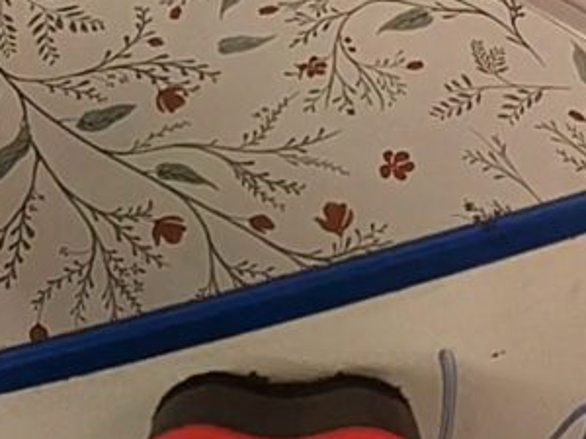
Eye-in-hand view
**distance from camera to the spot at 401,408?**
I'd estimate 88 millimetres.

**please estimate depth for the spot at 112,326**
Maybe 91 millimetres.

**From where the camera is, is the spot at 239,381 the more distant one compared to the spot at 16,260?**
No.

